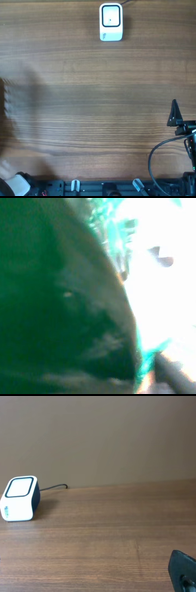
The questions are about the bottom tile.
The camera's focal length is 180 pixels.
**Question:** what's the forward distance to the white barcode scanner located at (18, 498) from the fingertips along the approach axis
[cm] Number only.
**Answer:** 35.0

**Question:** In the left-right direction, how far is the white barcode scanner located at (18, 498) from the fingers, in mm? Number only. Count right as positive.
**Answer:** -176

